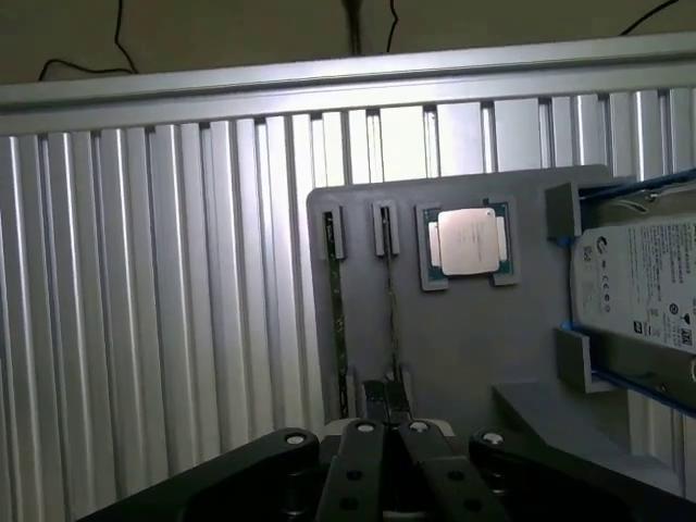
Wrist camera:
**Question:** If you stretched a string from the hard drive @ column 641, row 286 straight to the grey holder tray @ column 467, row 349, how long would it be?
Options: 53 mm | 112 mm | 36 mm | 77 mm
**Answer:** 112 mm

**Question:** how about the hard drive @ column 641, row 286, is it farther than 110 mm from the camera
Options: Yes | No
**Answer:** Yes

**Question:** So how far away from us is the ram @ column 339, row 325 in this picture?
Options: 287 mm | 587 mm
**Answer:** 287 mm

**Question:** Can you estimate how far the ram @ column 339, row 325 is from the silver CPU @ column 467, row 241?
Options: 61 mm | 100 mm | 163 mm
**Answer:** 100 mm

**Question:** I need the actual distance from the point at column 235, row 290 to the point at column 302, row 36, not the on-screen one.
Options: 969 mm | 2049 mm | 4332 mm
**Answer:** 969 mm

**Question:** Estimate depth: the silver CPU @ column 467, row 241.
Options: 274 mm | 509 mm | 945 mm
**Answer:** 274 mm

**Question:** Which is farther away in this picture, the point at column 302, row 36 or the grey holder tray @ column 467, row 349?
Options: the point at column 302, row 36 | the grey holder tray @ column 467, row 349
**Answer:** the point at column 302, row 36

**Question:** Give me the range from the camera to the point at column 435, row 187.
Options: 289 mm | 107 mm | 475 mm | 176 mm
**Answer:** 289 mm

